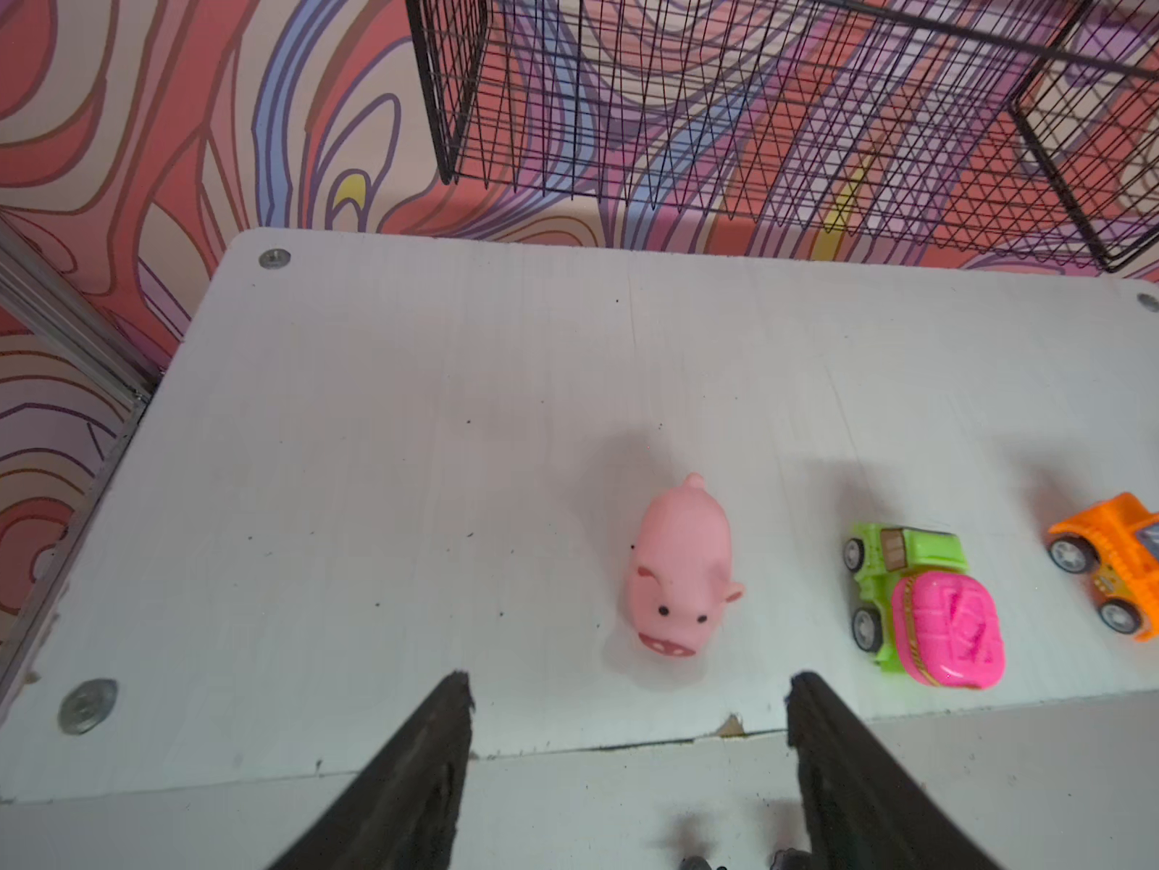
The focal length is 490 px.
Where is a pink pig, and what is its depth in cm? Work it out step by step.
Position in the image: (679, 572)
Edge pixels: (624, 581), (731, 555)
Size in pixels = sqrt((731 - 624)^2 + (581 - 555)^2) = 110 px
True size ≈ 3.3 cm
Depth = focal length * true size / size in pixels = 490 * 3.3 / 110 = 14.7 cm
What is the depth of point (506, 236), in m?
0.458
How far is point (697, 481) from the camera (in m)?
0.159
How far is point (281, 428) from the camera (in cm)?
17.2
